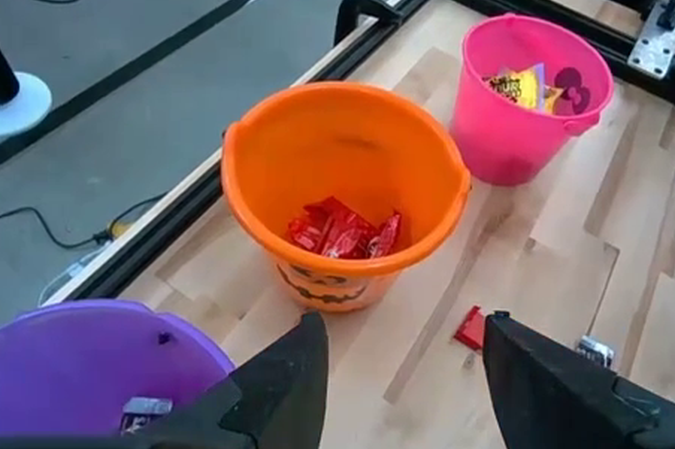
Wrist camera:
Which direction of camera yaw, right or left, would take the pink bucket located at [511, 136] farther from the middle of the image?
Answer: left
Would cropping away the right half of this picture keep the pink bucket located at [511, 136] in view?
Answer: no
